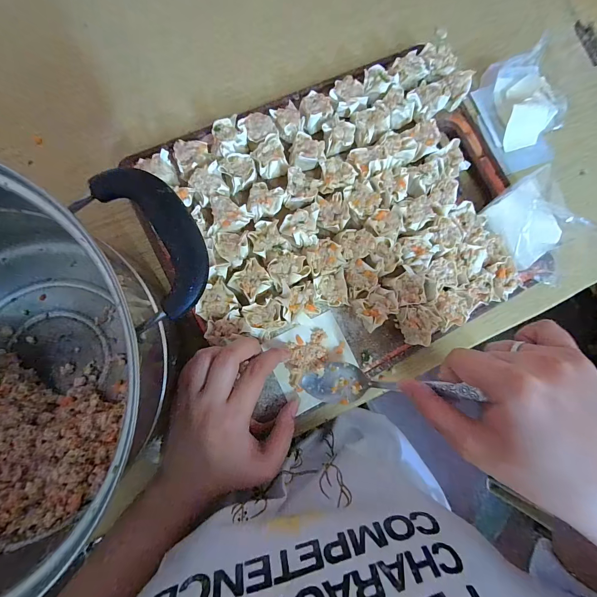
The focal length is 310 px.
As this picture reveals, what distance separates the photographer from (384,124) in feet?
1.026

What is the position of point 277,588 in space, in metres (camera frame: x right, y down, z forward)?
(-0.012, 0.175, 0.185)

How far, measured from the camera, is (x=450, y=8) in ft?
1.239

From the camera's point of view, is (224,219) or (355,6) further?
(355,6)

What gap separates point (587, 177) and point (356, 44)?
1.058 feet

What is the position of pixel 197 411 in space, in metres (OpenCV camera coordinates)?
(-0.079, 0.088, 0.237)

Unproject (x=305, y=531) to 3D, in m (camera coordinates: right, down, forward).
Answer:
(0.005, 0.160, 0.209)

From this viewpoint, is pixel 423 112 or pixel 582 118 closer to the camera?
pixel 423 112

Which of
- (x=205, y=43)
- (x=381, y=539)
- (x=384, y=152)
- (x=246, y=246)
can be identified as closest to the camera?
(x=381, y=539)

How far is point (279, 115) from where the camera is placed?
0.305m

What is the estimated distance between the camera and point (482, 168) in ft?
1.126

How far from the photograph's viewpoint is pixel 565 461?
6.22 inches

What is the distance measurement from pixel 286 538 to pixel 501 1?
62.2cm

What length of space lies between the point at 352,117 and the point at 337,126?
0.031 meters

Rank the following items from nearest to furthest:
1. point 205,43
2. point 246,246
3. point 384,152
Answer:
point 246,246
point 384,152
point 205,43

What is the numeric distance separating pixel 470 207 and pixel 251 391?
0.911 feet

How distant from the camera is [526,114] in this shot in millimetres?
344

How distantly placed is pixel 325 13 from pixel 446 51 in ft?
0.495

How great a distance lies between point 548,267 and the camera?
33.4 cm

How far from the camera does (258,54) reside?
0.351m

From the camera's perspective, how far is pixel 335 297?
290 millimetres

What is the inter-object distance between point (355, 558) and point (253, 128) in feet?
1.160

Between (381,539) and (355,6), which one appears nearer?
(381,539)
